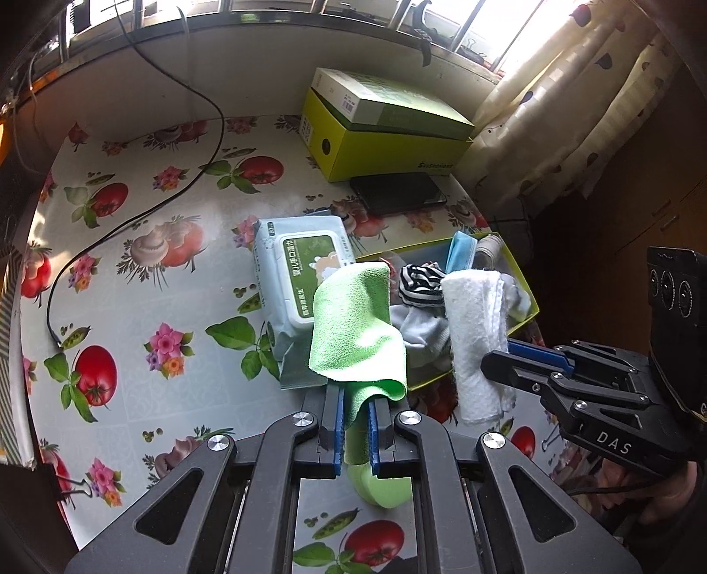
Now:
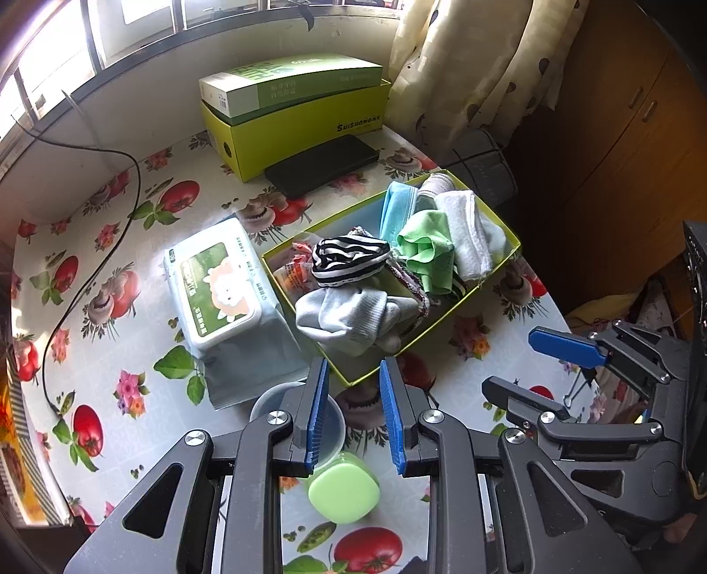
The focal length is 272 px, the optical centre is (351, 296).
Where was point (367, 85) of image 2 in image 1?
[457, 138]
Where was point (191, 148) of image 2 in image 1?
[276, 127]
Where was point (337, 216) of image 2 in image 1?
[416, 246]
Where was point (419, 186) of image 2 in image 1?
[477, 242]
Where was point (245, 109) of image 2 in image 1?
[366, 120]
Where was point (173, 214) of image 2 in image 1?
[253, 185]
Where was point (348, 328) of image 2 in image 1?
[425, 343]
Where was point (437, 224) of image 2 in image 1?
hidden
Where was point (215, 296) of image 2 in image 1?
[320, 284]
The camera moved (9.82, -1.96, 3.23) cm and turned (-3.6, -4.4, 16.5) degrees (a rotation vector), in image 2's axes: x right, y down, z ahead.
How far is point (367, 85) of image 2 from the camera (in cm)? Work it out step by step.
Same point in image 1: (457, 138)
Lens distortion: too large to triangulate
Estimated depth ≈ 32.2 cm
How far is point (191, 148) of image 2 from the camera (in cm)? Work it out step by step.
Same point in image 1: (276, 127)
Lens distortion: too large to triangulate
Estimated depth ≈ 37.0 cm
